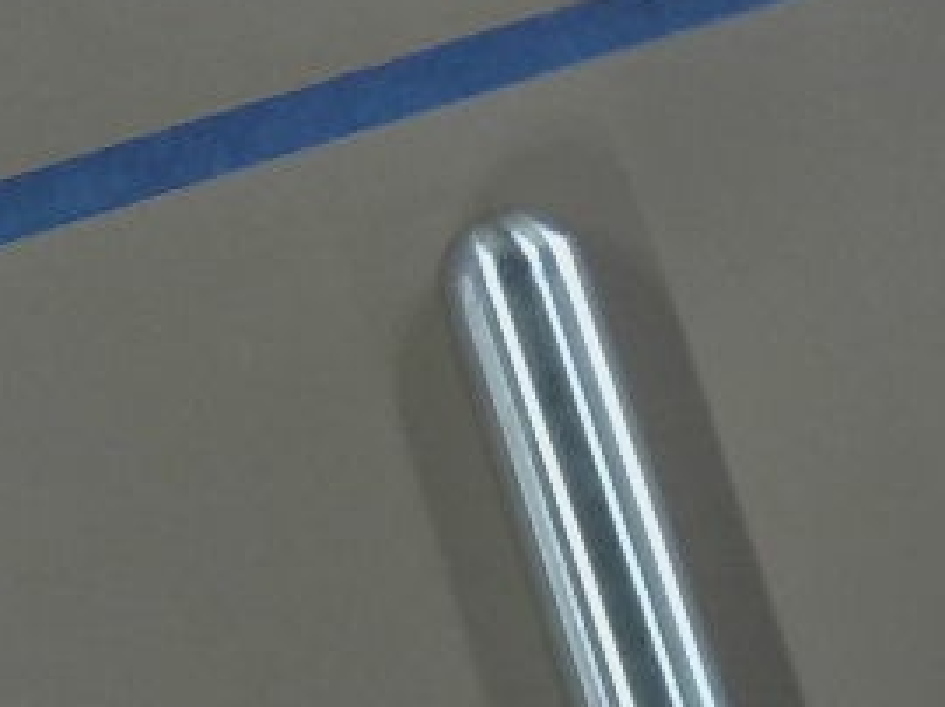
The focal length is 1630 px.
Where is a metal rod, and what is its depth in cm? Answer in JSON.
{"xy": [547, 383], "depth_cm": 25.2}
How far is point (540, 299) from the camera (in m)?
0.252
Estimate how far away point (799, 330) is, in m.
0.270
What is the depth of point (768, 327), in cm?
26.9
